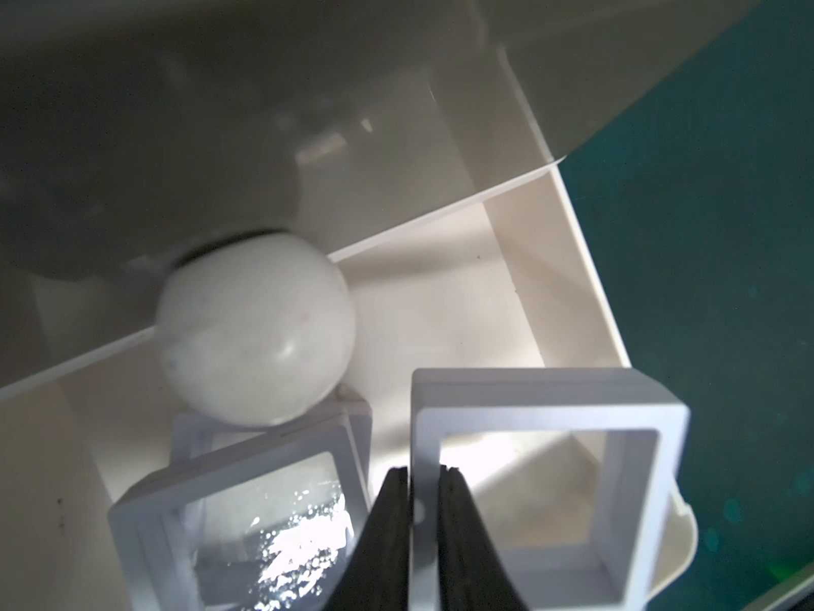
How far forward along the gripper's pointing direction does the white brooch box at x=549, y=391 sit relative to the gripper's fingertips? 7 mm
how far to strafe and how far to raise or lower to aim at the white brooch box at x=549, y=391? right by 32 mm; up by 27 mm
